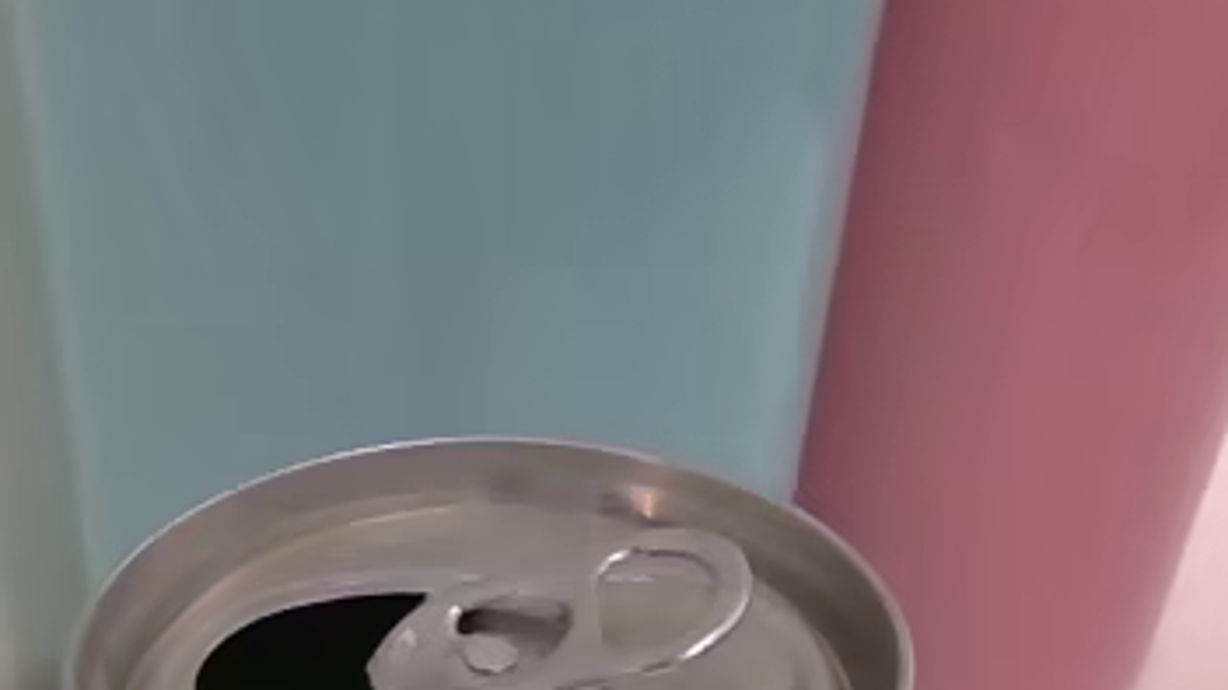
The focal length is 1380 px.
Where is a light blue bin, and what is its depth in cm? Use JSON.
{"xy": [299, 106], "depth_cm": 19.4}
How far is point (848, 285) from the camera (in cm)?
31.7
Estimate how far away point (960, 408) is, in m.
0.319
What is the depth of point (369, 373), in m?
0.213
